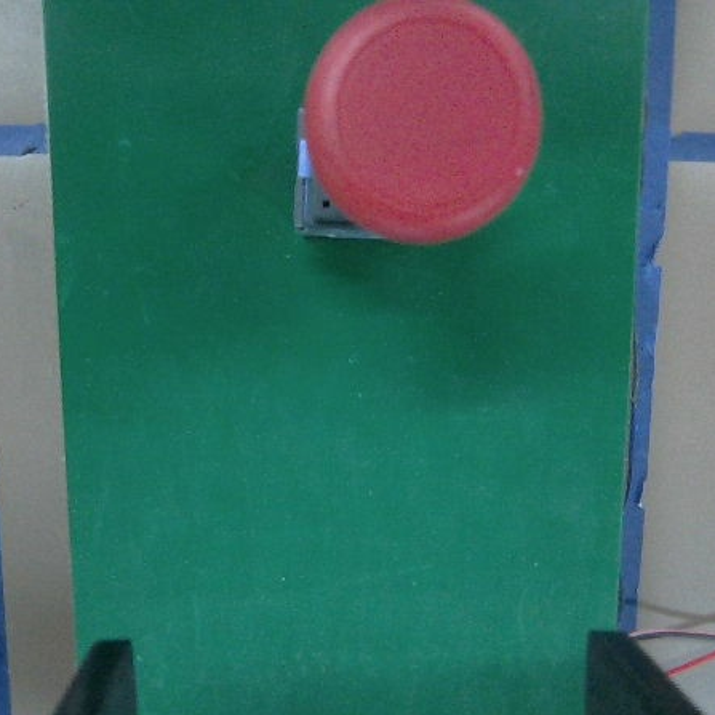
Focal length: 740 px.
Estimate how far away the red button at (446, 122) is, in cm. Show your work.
Physical span ≈ 4.4 cm
Opposite edges: (301, 114), (541, 128)
Span in the image = sqrt((541 - 301)^2 + (128 - 114)^2) = 240 px
Distance = focal length * physical span / span in the image = 740 * 4.4 / 240 = 13.6 cm
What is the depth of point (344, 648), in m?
0.204
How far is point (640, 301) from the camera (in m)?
0.268
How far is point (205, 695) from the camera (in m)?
0.203
